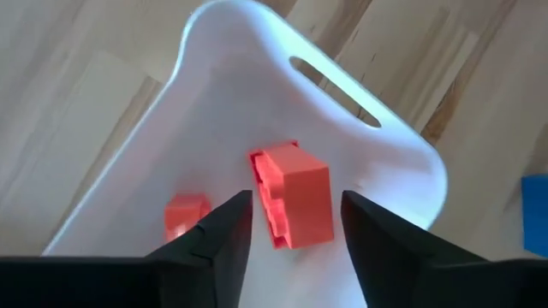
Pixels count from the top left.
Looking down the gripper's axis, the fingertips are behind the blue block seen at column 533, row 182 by 10.6cm.
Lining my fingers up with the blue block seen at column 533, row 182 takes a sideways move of 19.8cm right.
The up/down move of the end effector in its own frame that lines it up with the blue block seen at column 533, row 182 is 4.0cm down.
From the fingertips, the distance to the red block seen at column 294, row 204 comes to 0.3cm.
